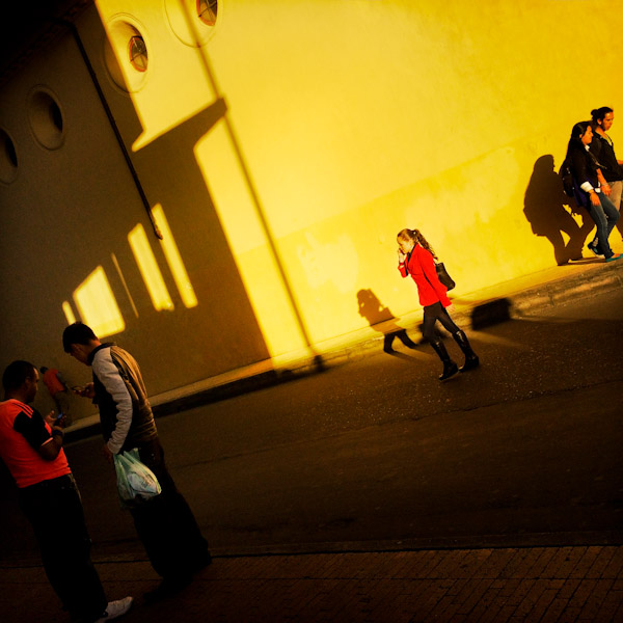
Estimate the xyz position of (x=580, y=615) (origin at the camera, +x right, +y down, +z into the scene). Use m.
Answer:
(1.13, 1.27, 2.90)

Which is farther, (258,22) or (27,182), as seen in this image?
(27,182)

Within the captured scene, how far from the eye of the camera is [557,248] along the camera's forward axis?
38.2 ft

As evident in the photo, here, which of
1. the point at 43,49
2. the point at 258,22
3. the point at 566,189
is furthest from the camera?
the point at 43,49

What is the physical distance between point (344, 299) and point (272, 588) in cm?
905

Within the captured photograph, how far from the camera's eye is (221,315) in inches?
571

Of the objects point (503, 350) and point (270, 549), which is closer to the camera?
point (270, 549)

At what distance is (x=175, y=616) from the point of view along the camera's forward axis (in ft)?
14.5

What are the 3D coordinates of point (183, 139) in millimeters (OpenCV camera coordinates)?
(-2588, -3468, 13961)

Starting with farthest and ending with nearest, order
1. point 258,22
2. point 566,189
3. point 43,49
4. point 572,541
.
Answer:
point 43,49 > point 258,22 > point 566,189 > point 572,541

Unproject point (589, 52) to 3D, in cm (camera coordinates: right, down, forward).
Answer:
(456, -425, 1136)

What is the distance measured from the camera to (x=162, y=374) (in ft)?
51.2

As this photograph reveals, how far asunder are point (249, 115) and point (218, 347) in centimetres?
482

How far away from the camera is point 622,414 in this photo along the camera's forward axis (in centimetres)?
510

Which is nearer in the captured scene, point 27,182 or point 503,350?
point 503,350

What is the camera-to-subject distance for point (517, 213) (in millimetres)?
11797

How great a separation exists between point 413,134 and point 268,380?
505cm

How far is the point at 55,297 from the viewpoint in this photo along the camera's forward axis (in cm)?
1728

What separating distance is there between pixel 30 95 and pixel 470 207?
10725 millimetres

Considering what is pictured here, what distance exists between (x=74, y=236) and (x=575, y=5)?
11554 millimetres

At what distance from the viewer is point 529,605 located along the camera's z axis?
311cm

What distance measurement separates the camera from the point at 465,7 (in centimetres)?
1156

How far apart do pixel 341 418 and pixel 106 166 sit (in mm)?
9780
